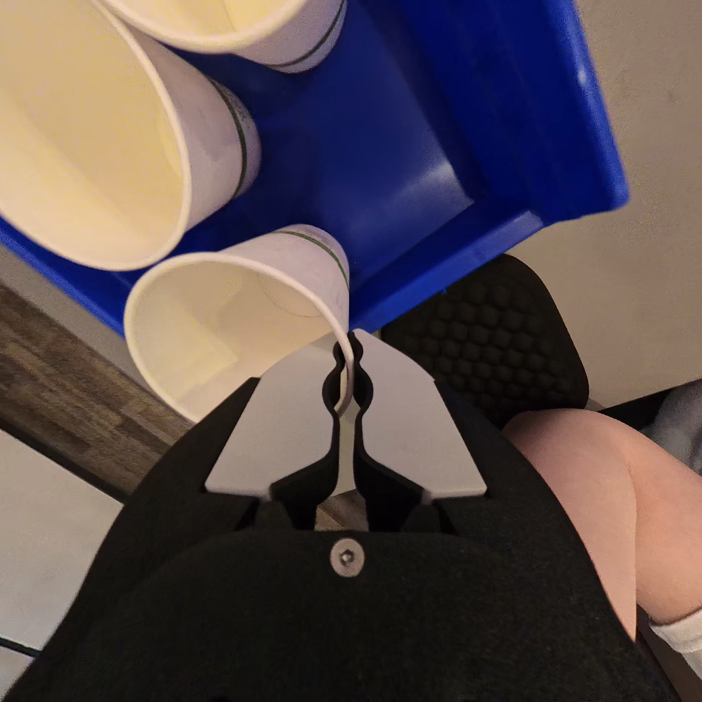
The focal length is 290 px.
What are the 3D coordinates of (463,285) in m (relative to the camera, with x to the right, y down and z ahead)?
(0.078, -0.045, 0.203)

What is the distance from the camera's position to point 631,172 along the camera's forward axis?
0.172 m

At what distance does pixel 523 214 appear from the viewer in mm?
149

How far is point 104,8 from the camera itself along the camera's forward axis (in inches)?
3.17

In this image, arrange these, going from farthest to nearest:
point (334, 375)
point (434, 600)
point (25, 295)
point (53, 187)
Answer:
point (25, 295)
point (53, 187)
point (334, 375)
point (434, 600)

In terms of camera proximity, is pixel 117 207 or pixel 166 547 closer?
pixel 166 547

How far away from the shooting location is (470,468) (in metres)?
0.069

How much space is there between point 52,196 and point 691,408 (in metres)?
0.575

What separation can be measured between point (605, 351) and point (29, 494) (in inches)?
104.95

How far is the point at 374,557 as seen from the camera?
0.163 ft

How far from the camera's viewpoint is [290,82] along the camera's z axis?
0.169 metres

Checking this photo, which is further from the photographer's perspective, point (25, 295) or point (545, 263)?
point (25, 295)

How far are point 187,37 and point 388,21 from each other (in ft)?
0.417

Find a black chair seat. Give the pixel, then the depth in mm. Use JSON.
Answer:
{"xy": [486, 342], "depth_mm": 223}

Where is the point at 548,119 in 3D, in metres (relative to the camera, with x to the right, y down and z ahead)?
(0.070, -0.082, 0.104)

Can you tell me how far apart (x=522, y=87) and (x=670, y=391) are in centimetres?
45.5

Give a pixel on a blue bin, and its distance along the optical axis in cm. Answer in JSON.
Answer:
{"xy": [380, 159], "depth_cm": 18.5}

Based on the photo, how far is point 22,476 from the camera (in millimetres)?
1715

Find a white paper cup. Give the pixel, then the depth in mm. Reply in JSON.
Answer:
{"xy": [235, 323], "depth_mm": 151}

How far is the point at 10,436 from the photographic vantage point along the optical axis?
1.752 metres
